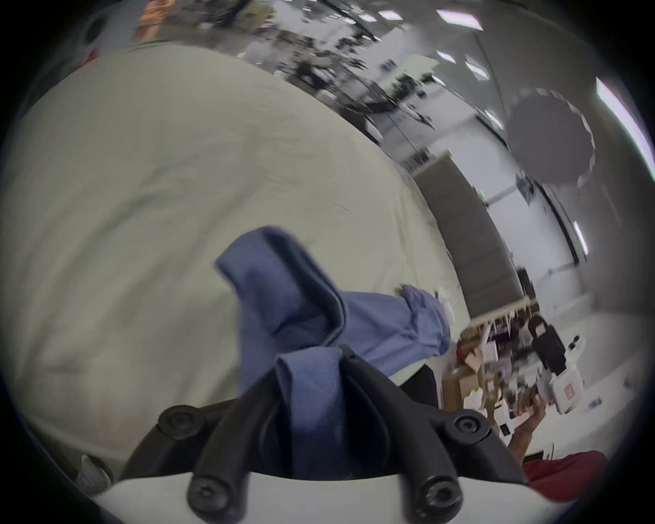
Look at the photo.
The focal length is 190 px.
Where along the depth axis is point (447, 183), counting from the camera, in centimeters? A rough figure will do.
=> 106 centimeters
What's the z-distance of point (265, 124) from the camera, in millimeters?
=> 412 millimeters
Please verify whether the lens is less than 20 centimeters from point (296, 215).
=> no
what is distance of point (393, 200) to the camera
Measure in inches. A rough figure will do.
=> 30 inches
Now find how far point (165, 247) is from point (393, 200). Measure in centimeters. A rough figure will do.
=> 80 centimeters
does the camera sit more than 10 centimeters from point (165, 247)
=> yes
